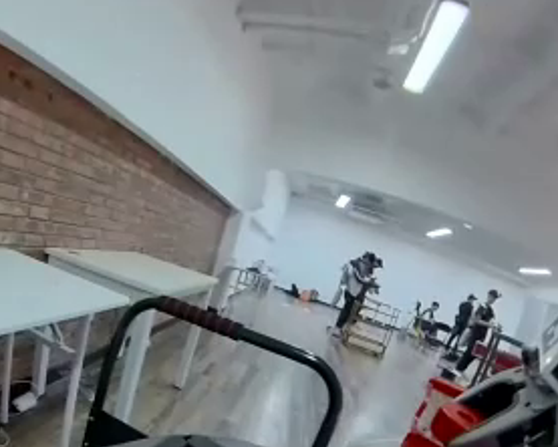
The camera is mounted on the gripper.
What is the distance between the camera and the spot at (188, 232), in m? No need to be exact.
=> Roughly 2.64m.
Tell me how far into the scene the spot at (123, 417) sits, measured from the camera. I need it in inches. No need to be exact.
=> 37in from the camera.
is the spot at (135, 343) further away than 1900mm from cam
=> No
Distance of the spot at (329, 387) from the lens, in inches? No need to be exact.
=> Depth: 21in.
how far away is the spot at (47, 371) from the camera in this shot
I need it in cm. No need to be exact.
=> I'd estimate 108cm.
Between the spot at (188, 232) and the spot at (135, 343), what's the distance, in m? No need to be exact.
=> 1.73m
